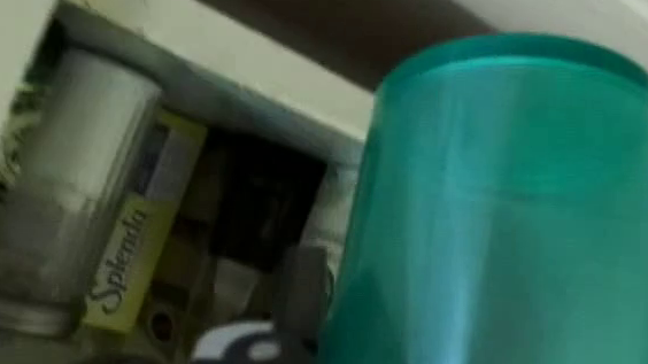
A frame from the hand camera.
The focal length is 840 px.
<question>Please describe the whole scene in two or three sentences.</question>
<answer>A translucent teal, cylindrical object fills much of the right side of this blurry, tilted view. To the left, a compartment with a pale edge contains a ribbed, greyish cylindrical container and a yellow box labelled Splenda, along with darker items that are difficult to identify. A black and white object is partly visible at the bottom edge.</answer>
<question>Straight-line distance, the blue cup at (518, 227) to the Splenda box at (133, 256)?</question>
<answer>approx. 16.3 inches</answer>
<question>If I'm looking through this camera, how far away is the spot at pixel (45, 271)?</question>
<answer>approx. 15.4 inches</answer>
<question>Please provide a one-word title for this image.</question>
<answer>Storage</answer>
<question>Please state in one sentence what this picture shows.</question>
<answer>The picture shows a translucent teal, cup-like object in front of a pale-edged compartment that holds a yellow Splenda box, a ribbed cylindrical container and other items.</answer>
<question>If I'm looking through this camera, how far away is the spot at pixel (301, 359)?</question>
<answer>approx. 4.6 inches</answer>
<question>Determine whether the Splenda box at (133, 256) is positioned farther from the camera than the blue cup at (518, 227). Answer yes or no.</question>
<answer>yes</answer>
